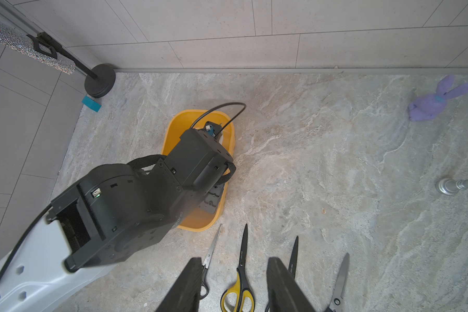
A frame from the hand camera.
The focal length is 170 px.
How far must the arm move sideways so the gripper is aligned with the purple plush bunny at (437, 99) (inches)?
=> right: 13.9
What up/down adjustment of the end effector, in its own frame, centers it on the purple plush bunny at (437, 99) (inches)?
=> up: 1.9
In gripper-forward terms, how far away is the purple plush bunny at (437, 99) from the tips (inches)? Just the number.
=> 10.3
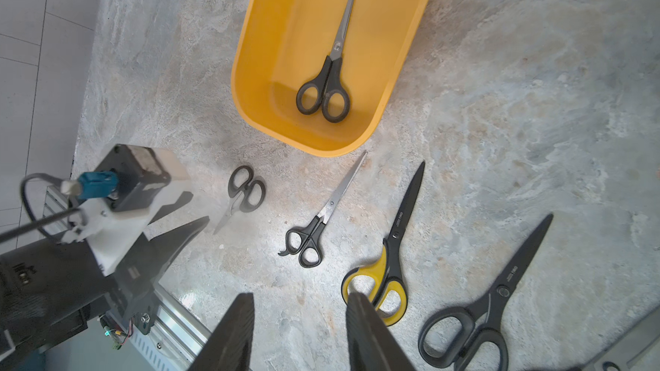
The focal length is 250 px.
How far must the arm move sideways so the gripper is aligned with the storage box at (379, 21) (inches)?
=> right: 3.3
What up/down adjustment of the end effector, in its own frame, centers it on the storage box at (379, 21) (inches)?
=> up: 3.7
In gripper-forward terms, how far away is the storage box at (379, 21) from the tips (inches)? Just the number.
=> 9.6
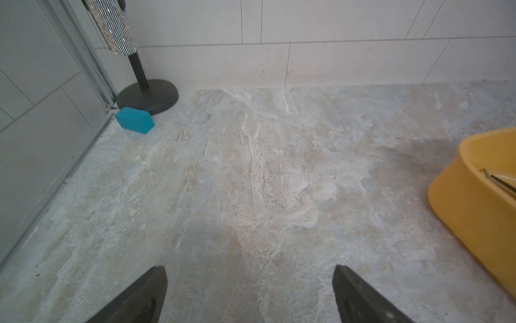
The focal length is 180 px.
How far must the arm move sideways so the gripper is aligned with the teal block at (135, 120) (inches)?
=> left: 7.3
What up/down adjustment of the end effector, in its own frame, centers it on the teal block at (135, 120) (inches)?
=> up: 0.9
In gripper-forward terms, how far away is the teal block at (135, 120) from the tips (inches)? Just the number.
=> 8.8
